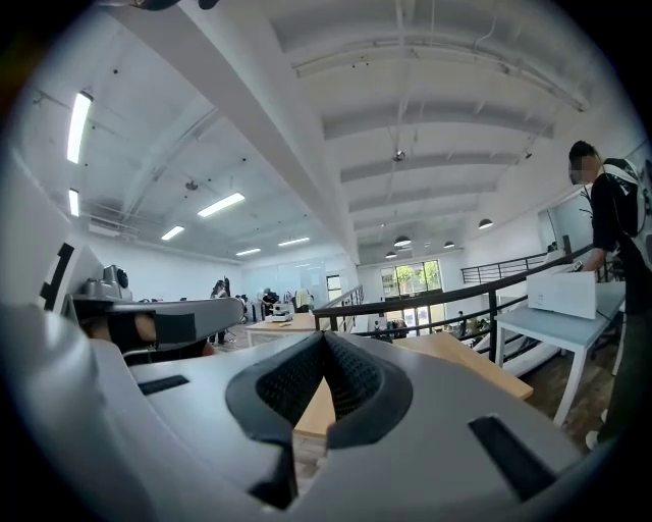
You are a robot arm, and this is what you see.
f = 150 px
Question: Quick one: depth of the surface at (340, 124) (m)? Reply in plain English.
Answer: Estimated at 2.08 meters.

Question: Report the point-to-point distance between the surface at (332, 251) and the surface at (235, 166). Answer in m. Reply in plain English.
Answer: approx 4.57 meters

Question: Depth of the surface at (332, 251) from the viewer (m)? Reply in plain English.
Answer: It's about 6.34 meters away.

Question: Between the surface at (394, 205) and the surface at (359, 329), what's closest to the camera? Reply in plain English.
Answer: I'd say the surface at (359, 329).

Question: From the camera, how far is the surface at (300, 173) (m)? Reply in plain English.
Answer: Looks like 1.23 meters.

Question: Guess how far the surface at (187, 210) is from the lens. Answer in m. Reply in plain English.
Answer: 3.57 meters or so.

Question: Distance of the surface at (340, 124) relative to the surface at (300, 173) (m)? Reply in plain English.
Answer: Around 1.76 meters, point to point.

